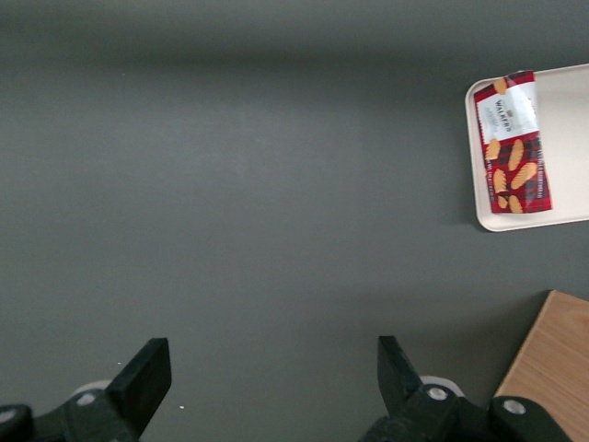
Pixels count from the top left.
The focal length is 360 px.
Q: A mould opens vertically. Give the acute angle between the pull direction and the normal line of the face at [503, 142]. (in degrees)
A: 78°.
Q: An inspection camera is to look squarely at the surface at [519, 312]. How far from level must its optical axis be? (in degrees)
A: 90°.
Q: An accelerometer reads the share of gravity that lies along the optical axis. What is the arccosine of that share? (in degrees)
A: 5°.
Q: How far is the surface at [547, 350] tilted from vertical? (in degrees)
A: 0°.
